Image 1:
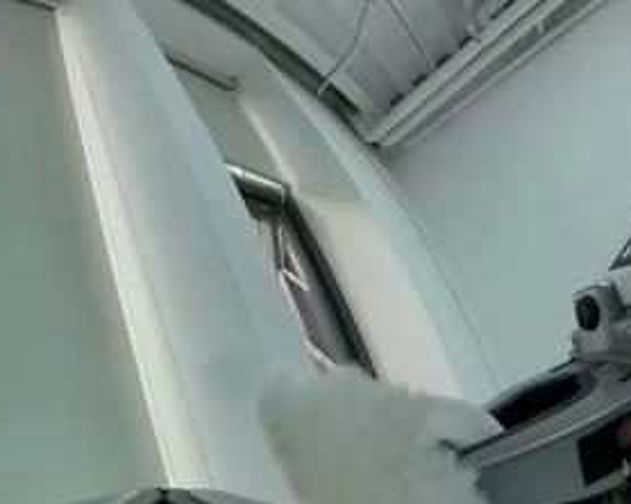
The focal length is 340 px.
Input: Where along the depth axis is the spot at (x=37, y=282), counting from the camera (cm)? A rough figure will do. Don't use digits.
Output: Thirty-four centimetres.
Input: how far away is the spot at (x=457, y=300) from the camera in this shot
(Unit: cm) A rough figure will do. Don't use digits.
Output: One hundred seventy-five centimetres.
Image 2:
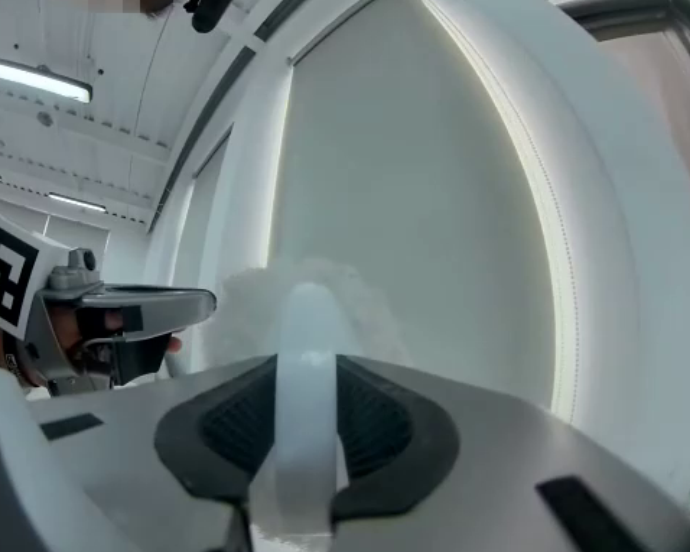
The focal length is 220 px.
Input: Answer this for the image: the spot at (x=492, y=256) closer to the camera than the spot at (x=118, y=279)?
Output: Yes.
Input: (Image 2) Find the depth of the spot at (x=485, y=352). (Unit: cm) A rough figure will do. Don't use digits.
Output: Thirty-one centimetres.
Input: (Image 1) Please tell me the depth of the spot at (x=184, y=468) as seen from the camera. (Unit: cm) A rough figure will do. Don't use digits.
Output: Thirty-six centimetres.
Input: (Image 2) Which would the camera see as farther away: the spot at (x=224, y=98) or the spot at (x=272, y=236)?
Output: The spot at (x=224, y=98).
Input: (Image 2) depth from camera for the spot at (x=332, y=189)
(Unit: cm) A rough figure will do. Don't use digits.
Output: Fifty-six centimetres.
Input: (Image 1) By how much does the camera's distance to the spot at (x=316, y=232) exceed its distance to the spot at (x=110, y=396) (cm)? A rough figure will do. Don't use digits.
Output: Ninety-four centimetres.
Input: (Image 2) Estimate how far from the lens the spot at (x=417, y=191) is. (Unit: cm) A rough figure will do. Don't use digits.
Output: Forty-one centimetres.
